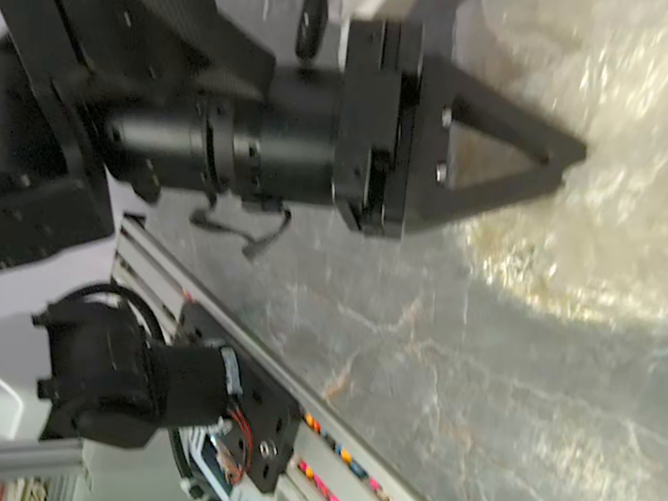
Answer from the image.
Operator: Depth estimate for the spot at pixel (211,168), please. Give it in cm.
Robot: 24.8cm
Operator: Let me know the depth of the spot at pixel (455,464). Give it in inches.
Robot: 11.6in
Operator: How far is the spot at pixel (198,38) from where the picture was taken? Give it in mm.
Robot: 213mm
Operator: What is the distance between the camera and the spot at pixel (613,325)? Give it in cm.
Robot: 24.4cm
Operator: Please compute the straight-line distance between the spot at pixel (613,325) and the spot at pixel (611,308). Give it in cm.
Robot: 1.6cm
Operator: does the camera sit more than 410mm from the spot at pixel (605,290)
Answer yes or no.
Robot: no
